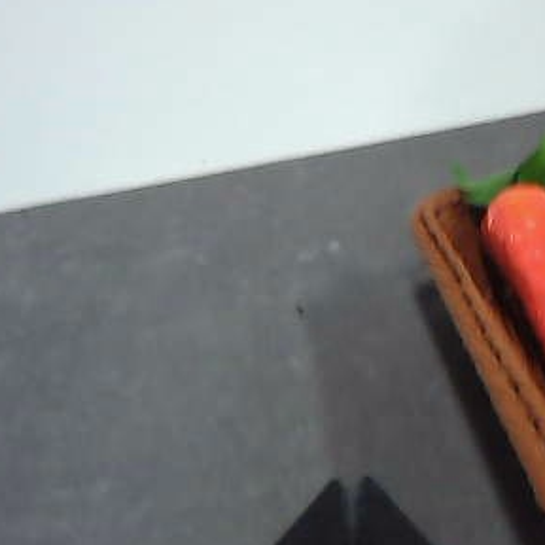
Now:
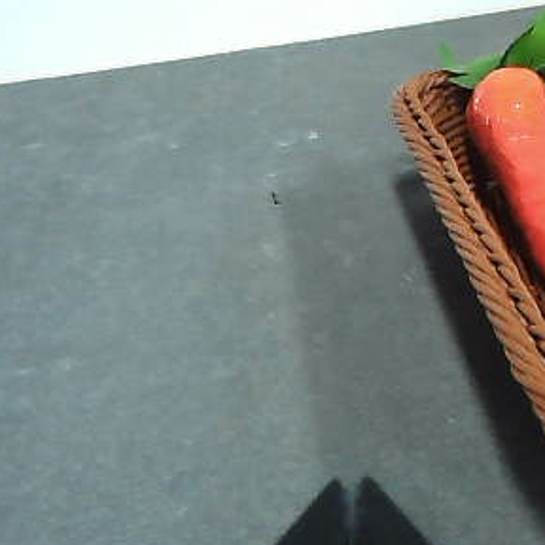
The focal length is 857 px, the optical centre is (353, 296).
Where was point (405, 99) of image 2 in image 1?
[422, 219]
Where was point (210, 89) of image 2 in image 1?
[236, 203]
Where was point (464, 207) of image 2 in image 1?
[483, 330]
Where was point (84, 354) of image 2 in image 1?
[121, 475]
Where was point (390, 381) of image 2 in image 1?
[419, 496]
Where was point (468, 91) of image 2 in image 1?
[482, 210]
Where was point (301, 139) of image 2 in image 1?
[324, 249]
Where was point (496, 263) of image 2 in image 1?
[516, 386]
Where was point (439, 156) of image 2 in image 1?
[457, 277]
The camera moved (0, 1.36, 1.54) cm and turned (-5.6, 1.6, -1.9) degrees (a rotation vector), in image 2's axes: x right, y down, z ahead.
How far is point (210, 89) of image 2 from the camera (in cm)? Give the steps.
Match in image 1: (236, 203)
Lens distortion: small
With the camera's turn undone = (236, 203) rotated by (5.6, -1.6, 1.9) degrees = (214, 112)
Parallax in y = 112 − 89 = 23 px
Pixels from centre = 112 − 296 = -184 px
Depth = (focal length × move down − pixels from centre × move ahead) ÷ parallax = (857 × 1.36 − (-184) × 1.54) ÷ 23 = (1165.52 − (-283.36)) ÷ 23 = 1448.88 ÷ 23 = 63.0 cm
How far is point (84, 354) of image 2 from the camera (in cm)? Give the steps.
Match in image 1: (121, 475)
Lens distortion: small
With the camera's turn undone = (121, 475) rotated by (5.6, -1.6, 1.9) degrees = (94, 382)
Parallax in y = 382 − 354 = 28 px
Pixels from centre = 382 − 296 = 86 px
Depth = (focal length × move down − pixels from centre × move ahead) ÷ parallax = (857 × 1.36 − 86 × 1.54) ÷ 28 = (1165.52 − 132.44) ÷ 28 = 1033.08 ÷ 28 = 36.9 cm
